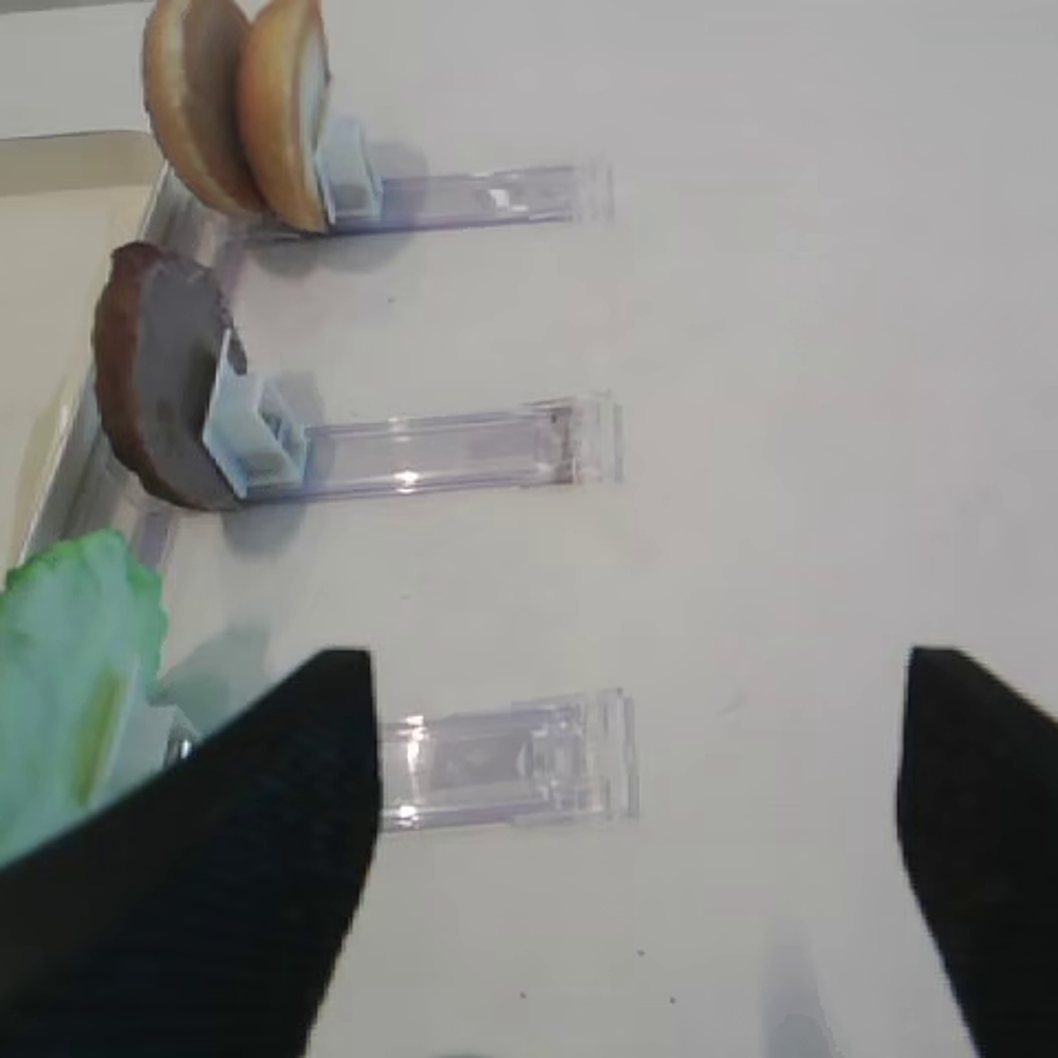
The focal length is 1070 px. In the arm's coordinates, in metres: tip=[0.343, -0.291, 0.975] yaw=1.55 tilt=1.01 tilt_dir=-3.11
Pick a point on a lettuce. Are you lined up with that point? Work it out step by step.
Lettuce: pixel (51, 686)
Spot straight below the gripper: (699, 1040)
Error right in the image ≈ -0.163 m
Error up in the image ≈ 0.074 m
Image right, in the arm's axes = (cos(yaw), sin(yaw)) = (cos(1.55), sin(1.55)) = (0.021, 1.000)
Image up, in the arm's axes = (-sin(yaw), cos(yaw)) = (-1.000, 0.021)
Move = error right × image right + error up × image up = -0.163 × (0.021, 1.000) + 0.074 × (-1.000, 0.021) = (-0.077, -0.161) m
New position = tip + move = (0.343, -0.291) + (-0.077, -0.161) = (0.266, -0.452) m
Distance to move = √((-0.077)² + (-0.161)²) = 0.178 m
Lined up (within 0.02 m)? 0.178 ≥ 0.02, so no
